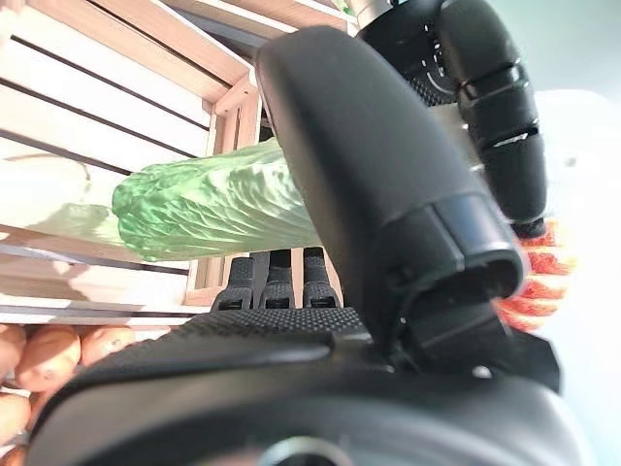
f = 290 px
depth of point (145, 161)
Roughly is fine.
~55 cm.
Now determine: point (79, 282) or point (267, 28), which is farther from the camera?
Point (267, 28).
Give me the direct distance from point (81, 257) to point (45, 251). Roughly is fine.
~5 cm.
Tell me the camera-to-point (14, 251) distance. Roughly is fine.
~40 cm.
